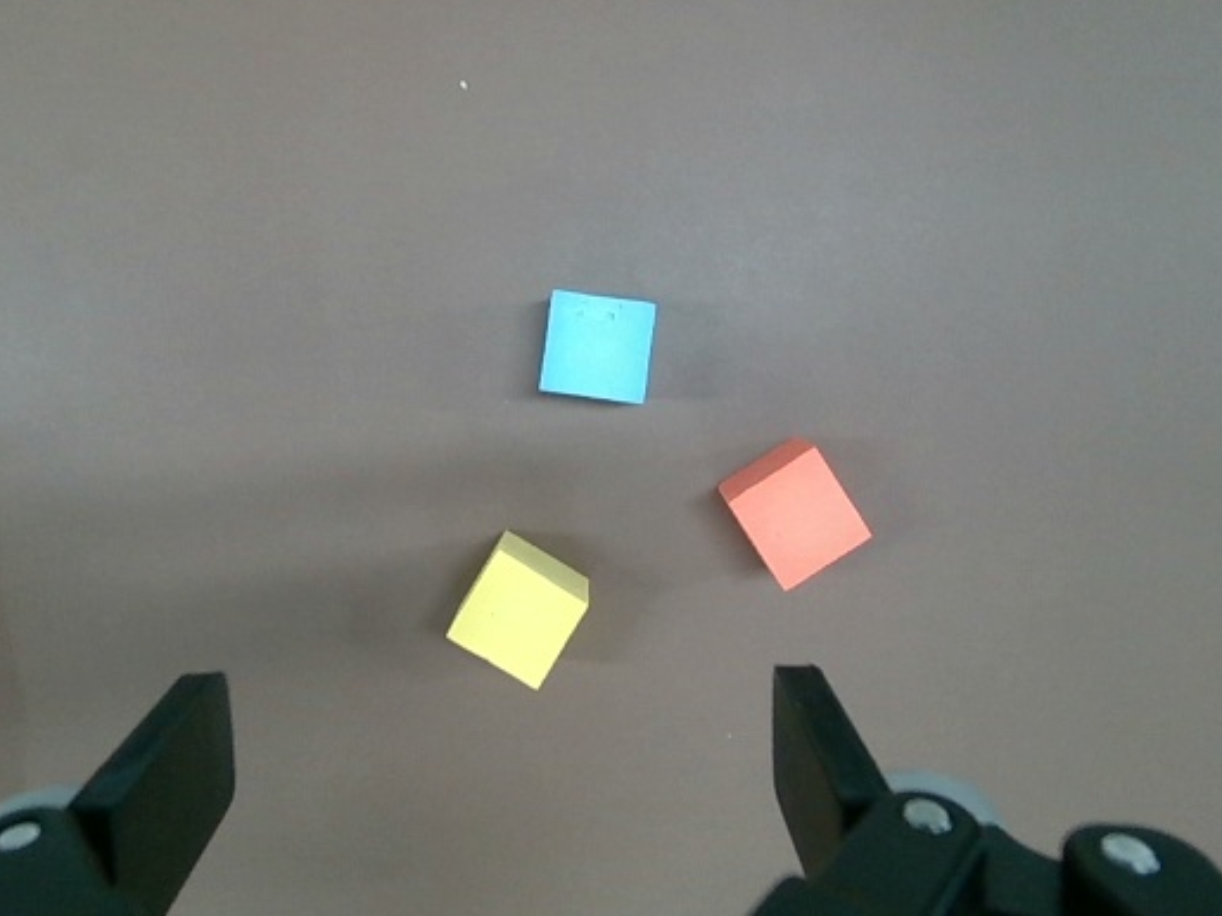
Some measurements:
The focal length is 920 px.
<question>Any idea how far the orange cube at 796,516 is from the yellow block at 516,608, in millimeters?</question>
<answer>Around 172 mm.</answer>
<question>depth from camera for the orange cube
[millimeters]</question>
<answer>Around 536 mm.</answer>
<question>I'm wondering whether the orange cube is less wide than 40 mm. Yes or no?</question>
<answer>No.</answer>
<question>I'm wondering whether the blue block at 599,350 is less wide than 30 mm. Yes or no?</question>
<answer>No.</answer>
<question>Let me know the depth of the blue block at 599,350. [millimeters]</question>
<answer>Around 532 mm.</answer>
